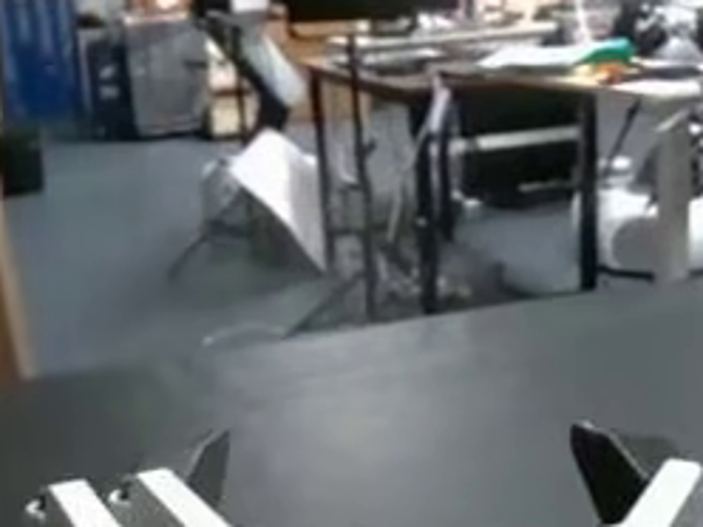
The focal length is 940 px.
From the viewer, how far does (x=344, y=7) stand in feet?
7.465

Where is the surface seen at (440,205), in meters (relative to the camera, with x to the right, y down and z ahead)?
(0.355, -0.233, 3.694)

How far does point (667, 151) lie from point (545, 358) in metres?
1.374

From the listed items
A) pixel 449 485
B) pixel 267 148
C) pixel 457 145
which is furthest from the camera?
pixel 457 145

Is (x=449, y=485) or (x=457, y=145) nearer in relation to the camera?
(x=449, y=485)

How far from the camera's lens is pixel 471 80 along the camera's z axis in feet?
7.169

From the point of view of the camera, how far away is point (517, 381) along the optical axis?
59.4 centimetres

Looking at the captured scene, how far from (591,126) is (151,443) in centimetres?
213.4

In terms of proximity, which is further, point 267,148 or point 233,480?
point 267,148

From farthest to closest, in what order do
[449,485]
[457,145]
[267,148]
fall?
[457,145], [267,148], [449,485]

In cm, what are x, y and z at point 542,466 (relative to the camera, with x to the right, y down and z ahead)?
(10.0, 10.6, 49.1)

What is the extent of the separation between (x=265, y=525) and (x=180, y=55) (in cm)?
580.5

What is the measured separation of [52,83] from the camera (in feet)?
23.162

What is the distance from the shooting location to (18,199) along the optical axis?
4878mm

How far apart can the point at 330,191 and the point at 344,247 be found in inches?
9.56

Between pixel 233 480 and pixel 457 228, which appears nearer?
pixel 233 480

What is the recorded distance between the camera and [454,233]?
3.651 metres

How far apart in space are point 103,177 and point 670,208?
3.961 metres

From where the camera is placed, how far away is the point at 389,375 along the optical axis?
0.612 metres

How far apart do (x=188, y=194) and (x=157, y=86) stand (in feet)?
5.531

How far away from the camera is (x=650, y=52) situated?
264.9cm

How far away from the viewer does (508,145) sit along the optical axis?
4095mm

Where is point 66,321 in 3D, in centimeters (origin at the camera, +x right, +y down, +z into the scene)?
(-94.6, 19.0, 311.7)
